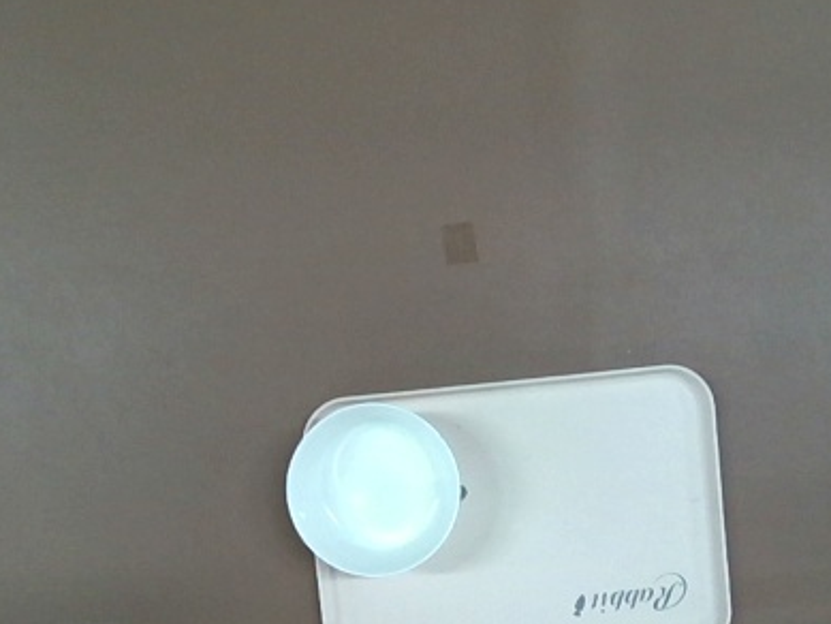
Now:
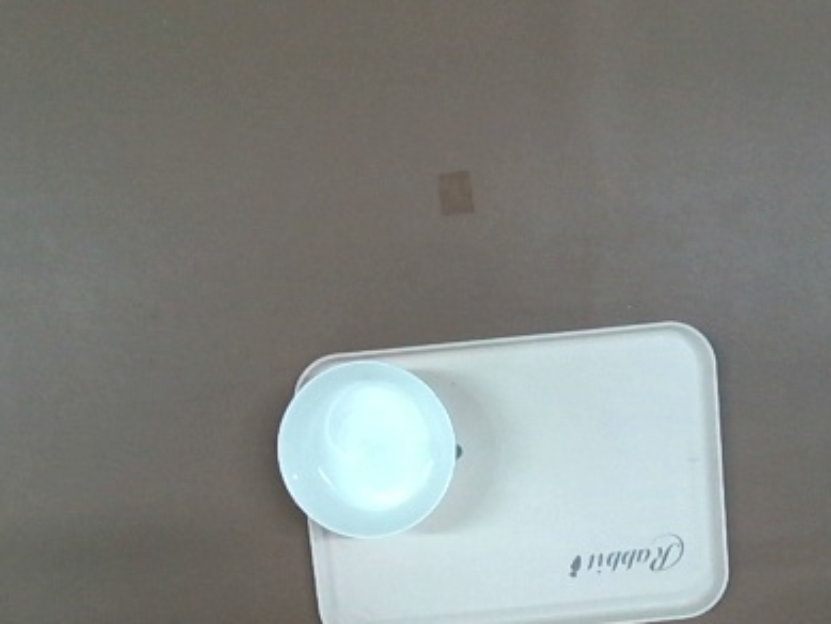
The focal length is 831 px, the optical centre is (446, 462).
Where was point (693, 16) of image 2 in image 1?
[685, 75]
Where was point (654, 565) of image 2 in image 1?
[657, 604]
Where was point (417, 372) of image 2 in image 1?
[424, 415]
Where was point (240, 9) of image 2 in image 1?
[254, 72]
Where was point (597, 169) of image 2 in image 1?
[595, 220]
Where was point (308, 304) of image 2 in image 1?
[317, 350]
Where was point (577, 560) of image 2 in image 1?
[581, 600]
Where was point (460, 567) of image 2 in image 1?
[465, 606]
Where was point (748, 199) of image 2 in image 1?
[743, 247]
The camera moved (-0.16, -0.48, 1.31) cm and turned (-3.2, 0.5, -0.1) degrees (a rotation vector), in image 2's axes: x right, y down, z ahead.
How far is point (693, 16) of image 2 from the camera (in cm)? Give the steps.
Match in image 1: (685, 75)
Lens distortion: small
Corrected for the turn = (685, 75) rotated by (3.2, -0.5, 0.1) degrees = (685, 18)
Shift in x = 685 − 693 = -8 px, too small to triangulate
Depth ≈ 57.5 cm
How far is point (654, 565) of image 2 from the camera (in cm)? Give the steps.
Match in image 1: (657, 604)
Lens distortion: small
Corrected for the turn = (657, 604) rotated by (3.2, -0.5, 0.1) degrees = (647, 557)
Shift in y = 557 − 565 = -8 px, too small to triangulate
Depth ≈ 62.0 cm
